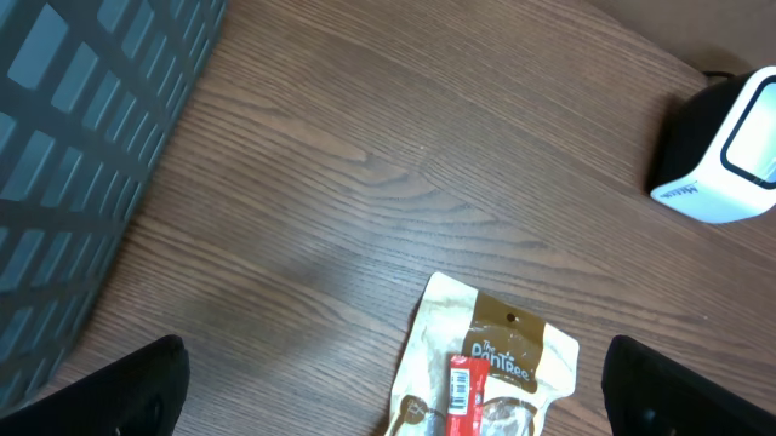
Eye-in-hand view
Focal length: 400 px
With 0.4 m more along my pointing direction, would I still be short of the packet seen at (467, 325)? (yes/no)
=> No.
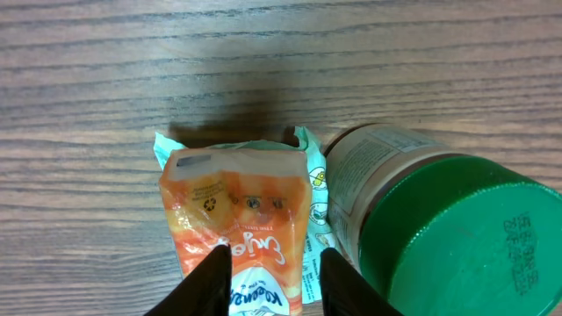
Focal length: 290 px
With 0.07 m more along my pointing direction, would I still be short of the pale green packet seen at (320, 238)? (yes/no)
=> No.
